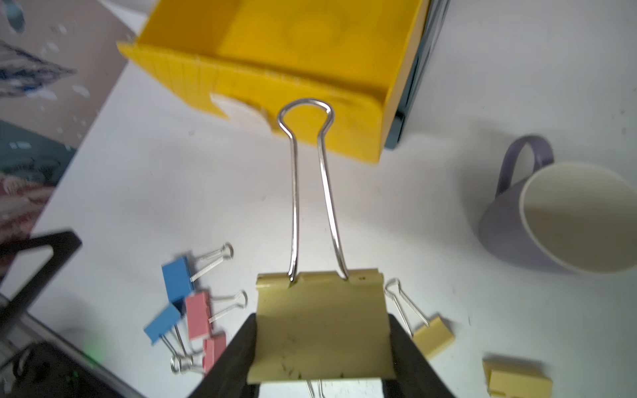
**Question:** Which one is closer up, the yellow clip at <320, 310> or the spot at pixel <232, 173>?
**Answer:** The yellow clip at <320, 310>.

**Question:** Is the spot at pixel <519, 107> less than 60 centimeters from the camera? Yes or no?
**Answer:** yes

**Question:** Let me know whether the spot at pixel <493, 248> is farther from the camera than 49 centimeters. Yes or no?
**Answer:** no

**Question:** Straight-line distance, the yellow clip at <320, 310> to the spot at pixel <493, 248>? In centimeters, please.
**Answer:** ~25.4 centimeters

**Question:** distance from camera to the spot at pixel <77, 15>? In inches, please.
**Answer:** I'd say 17.6 inches.

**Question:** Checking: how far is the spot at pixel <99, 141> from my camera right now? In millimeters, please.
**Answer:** The depth is 443 millimeters.

